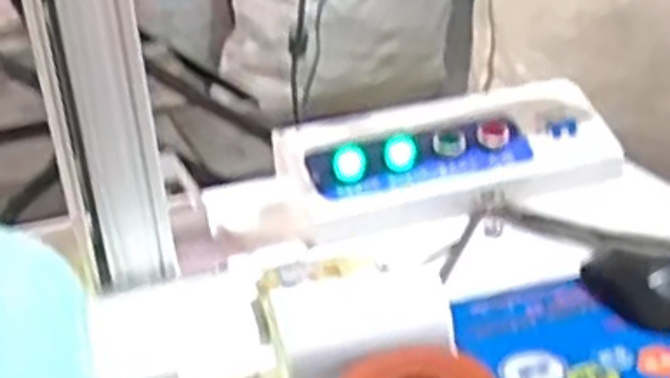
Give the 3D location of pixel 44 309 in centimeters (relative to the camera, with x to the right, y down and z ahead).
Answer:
(-15.8, 6.6, 56.0)

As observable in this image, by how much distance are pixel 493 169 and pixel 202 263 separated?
11.19 inches

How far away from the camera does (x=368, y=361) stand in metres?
0.633

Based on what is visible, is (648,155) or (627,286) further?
(648,155)

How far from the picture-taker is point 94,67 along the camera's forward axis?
0.778m

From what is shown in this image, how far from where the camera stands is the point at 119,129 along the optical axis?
800mm

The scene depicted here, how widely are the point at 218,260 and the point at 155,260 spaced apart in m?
0.061

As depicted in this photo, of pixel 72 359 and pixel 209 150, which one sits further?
pixel 209 150

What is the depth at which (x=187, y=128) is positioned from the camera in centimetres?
238.6

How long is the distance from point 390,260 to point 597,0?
70.1 centimetres

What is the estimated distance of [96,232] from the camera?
2.682ft

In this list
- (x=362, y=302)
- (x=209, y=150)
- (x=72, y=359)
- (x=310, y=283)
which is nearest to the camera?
(x=72, y=359)

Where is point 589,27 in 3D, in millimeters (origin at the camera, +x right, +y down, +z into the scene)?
(364, -232, 1443)

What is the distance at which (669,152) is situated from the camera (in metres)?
1.475

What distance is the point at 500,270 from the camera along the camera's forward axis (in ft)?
2.757

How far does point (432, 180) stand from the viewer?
930 mm

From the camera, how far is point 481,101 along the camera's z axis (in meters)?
1.009

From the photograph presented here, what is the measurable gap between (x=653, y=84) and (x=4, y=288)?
1097mm

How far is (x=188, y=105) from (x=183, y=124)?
56 millimetres

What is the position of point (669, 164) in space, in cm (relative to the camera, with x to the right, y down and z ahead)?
(49.9, -3.7, 148.4)

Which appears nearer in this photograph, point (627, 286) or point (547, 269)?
point (627, 286)

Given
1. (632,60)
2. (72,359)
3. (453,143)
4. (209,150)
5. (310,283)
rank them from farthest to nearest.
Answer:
1. (209,150)
2. (632,60)
3. (453,143)
4. (310,283)
5. (72,359)

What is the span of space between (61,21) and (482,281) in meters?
0.383
